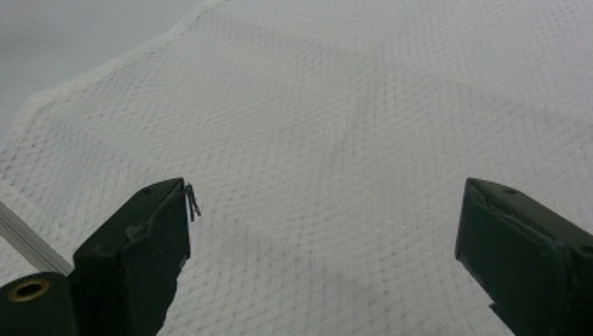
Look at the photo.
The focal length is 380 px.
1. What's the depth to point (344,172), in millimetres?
From the lens, point (344,172) is about 221 mm away.
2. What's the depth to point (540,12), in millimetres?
From the lens, point (540,12) is about 301 mm away.
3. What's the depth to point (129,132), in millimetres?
From the lens, point (129,132) is about 254 mm away.
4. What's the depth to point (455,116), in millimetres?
From the lens, point (455,116) is about 240 mm away.
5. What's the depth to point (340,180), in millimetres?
From the lens, point (340,180) is about 217 mm away.
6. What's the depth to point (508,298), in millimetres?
From the lens, point (508,298) is about 79 mm away.
